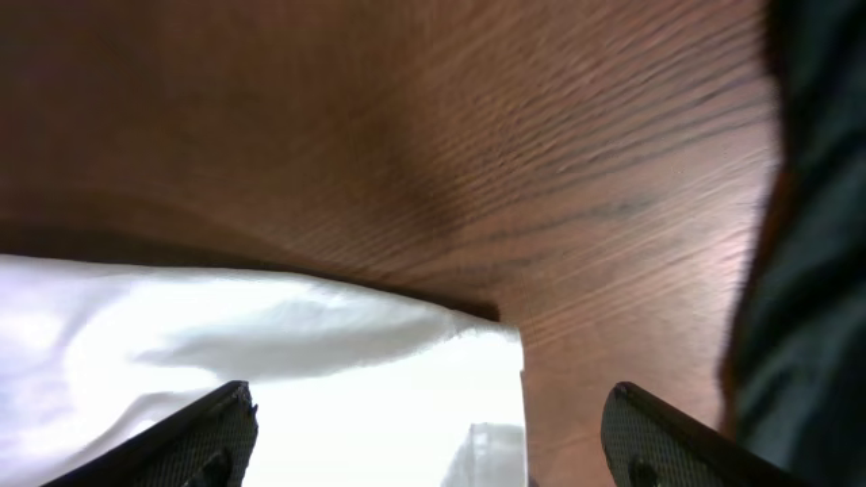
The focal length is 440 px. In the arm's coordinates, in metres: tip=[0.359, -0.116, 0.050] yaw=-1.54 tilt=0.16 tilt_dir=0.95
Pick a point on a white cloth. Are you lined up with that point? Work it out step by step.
White cloth: at (380, 372)
Where the gripper would land: (452, 285)
Gap right in the picture: about -0.024 m
Gap up in the picture: about -0.033 m
Picture right, in the arm's axes = (cos(yaw), sin(yaw)) = (cos(-1.54), sin(-1.54)) = (0.031, -1.000)
Picture up, in the arm's axes = (-sin(yaw), cos(yaw)) = (1.000, 0.031)
Move = gap right * picture right + gap up * picture up = -0.024 * (0.031, -1.000) + (-0.033) * (1.000, 0.031) = (-0.034, 0.023) m
Goal = tip + move = (0.359, -0.116) + (-0.034, 0.023) = (0.325, -0.093) m
Distance to move = sqrt((-0.034)^2 + 0.023^2) = 0.041 m
Lined up (within 0.02 m)? 0.041 >= 0.02, so no
